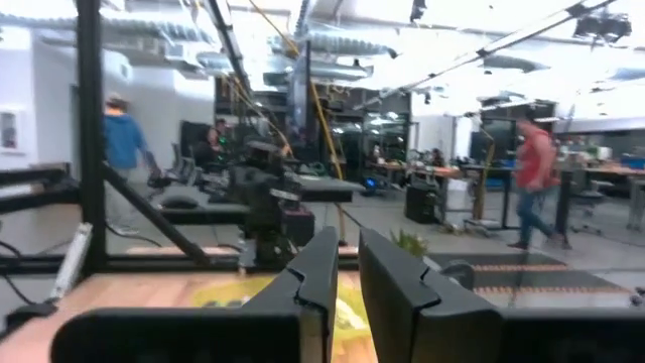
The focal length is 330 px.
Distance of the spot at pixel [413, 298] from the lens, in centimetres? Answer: 6.2 centimetres.
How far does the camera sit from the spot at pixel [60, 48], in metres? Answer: 5.052 metres.
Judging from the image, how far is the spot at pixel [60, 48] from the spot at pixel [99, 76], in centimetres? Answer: 600.2 centimetres.
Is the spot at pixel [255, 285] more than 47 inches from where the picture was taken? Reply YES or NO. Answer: NO.
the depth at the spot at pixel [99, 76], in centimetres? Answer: 64.1 centimetres.
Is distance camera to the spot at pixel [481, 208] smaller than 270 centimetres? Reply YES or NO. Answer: NO.
